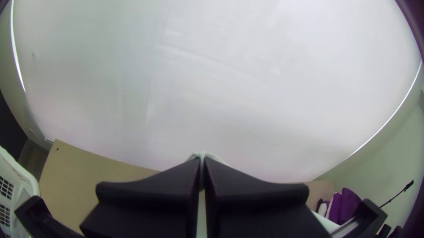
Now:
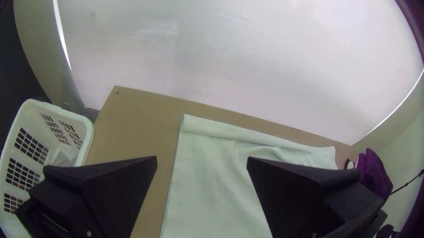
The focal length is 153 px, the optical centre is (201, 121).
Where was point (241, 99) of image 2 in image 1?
[196, 148]
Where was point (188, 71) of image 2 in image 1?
[132, 120]
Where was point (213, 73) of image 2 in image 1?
[159, 123]
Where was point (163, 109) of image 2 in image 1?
[99, 175]
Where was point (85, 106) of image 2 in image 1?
[46, 138]
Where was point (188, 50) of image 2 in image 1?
[128, 98]
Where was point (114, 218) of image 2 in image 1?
on the gripper
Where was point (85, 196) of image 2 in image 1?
on the gripper
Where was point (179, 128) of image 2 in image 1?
hidden
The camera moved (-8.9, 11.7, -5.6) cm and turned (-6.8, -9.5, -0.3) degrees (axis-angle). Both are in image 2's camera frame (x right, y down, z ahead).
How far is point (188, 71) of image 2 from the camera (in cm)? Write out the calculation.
In image 1: (132, 120)
Lens distortion: too large to triangulate
Estimated depth ≈ 49.8 cm
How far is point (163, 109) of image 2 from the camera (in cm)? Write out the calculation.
In image 1: (99, 175)
Lens distortion: too large to triangulate
Estimated depth ≈ 38.1 cm
